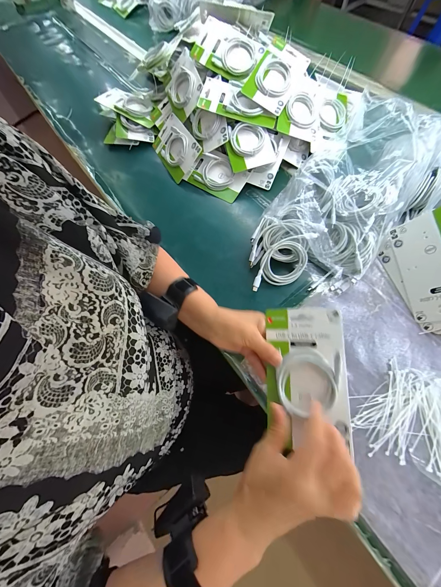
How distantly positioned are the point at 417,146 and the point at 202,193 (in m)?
0.440

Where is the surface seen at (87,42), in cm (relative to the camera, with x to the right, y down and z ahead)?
(-54.3, -102.4, 90.6)

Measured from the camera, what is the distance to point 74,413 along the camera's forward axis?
7.33 inches

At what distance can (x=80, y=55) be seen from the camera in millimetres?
944

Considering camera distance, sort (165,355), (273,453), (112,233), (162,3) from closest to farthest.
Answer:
(273,453), (112,233), (165,355), (162,3)

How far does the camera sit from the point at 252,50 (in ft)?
1.738

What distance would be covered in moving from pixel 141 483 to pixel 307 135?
881 millimetres

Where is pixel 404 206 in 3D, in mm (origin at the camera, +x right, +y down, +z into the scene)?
(361, -172, 437)

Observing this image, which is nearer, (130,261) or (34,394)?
(34,394)

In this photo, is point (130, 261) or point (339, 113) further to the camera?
point (339, 113)

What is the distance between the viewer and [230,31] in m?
0.540

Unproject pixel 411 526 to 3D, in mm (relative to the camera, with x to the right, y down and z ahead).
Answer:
(245, 300, 285)

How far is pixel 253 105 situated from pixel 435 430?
70.5 cm

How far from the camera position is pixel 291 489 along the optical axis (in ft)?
0.685

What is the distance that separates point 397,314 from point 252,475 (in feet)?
1.203

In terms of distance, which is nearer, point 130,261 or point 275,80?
point 130,261

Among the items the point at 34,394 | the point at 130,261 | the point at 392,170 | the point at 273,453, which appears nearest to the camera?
the point at 34,394

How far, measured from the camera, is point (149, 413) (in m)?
0.254

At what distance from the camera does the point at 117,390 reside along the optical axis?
218mm

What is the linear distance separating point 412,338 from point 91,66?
1.491m

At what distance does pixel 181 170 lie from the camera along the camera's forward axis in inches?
21.90

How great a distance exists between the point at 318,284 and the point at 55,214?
41.0cm

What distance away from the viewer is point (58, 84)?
3.763 ft
